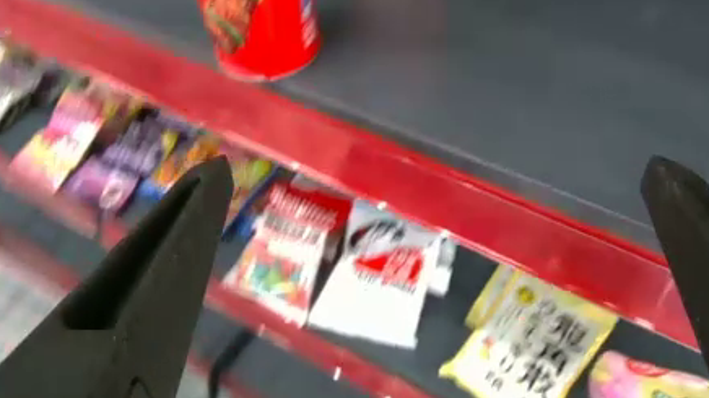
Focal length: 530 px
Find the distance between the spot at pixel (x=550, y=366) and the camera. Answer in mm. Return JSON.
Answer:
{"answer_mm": 603}
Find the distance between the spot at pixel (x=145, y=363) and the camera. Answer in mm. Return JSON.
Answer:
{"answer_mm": 88}
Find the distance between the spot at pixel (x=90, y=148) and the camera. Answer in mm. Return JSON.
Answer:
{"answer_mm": 883}
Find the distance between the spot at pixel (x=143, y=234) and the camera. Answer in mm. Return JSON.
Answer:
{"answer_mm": 100}
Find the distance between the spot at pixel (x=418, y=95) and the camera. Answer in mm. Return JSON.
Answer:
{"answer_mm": 317}
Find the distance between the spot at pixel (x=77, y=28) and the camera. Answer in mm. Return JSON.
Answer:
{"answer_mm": 395}
